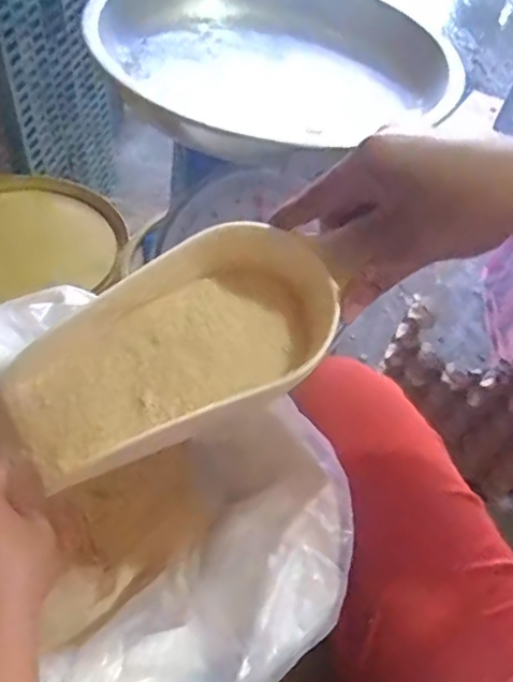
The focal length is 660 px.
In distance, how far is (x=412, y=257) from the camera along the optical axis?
1.038 ft

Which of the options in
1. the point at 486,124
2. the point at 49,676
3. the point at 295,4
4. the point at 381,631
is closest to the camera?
the point at 49,676

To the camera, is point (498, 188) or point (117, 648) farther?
point (117, 648)

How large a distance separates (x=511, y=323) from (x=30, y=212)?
82.9 centimetres

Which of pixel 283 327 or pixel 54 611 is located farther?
pixel 54 611

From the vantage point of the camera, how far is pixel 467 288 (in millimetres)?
1235

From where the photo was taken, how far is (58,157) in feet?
3.65

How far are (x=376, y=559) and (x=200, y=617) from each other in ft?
0.53

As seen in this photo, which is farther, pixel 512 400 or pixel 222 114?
pixel 512 400

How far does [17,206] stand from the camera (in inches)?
37.80

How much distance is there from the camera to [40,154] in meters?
1.04

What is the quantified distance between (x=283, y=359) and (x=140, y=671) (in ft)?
0.62

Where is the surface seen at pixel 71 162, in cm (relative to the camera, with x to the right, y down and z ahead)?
(-34.2, -32.9, 120.4)

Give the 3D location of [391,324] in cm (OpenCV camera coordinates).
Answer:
(25.2, -3.1, 123.6)

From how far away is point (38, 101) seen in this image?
99.8cm

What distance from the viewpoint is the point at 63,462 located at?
33.0 cm

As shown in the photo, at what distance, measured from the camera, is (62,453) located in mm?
331

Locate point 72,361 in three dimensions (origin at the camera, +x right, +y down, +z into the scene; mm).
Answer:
(-98, 11, 344)

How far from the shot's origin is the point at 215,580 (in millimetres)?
411

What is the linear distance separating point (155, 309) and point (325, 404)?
0.21 m

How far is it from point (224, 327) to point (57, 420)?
3.92 inches

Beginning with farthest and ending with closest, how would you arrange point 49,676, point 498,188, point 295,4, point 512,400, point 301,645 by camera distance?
1. point 512,400
2. point 295,4
3. point 301,645
4. point 49,676
5. point 498,188

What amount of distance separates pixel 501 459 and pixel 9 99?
89.0 cm
